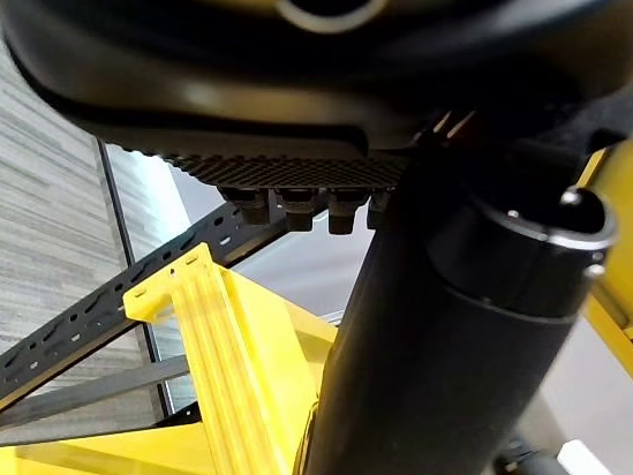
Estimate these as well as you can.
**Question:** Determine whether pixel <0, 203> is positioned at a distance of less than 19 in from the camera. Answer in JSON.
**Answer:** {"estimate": false}

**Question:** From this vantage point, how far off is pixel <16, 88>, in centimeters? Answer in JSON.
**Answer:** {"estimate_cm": 104.6}

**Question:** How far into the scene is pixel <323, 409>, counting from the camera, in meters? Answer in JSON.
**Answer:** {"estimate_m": 0.087}

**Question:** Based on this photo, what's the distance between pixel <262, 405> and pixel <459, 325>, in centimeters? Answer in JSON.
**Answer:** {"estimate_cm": 20.8}

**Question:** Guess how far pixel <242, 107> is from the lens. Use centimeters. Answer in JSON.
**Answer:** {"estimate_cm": 4.9}

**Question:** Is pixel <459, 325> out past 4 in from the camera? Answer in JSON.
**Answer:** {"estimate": false}

